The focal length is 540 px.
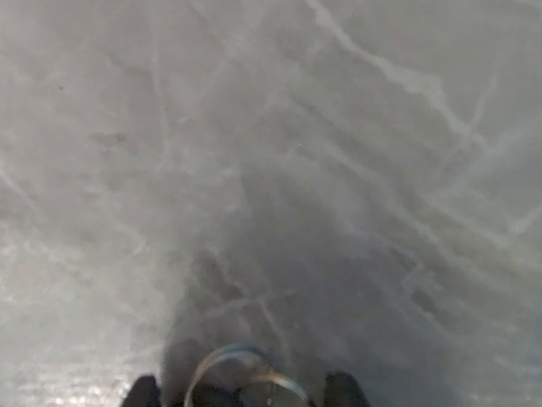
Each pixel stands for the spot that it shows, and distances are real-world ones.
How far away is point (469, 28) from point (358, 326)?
5.3 centimetres

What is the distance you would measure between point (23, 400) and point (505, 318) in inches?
3.59

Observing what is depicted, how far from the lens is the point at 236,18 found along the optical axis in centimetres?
9.2

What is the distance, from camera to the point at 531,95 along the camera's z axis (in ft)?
0.30

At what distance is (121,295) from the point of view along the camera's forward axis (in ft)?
0.35

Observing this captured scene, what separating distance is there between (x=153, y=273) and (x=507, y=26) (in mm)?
75

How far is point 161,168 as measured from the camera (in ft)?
0.33

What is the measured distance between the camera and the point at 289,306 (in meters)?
0.10

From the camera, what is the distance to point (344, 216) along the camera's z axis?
0.10 meters

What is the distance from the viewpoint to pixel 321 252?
10.1 cm

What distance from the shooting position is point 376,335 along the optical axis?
0.10 meters

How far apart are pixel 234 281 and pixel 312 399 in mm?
24

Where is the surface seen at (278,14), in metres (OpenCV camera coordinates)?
(0.001, -0.031, 0.091)

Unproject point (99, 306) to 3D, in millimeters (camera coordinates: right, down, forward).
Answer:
(-33, 17, 106)

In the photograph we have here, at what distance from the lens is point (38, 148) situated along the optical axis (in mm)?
100

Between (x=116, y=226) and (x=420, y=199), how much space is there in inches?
2.18

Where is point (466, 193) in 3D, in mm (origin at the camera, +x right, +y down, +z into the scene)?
(33, -2, 96)
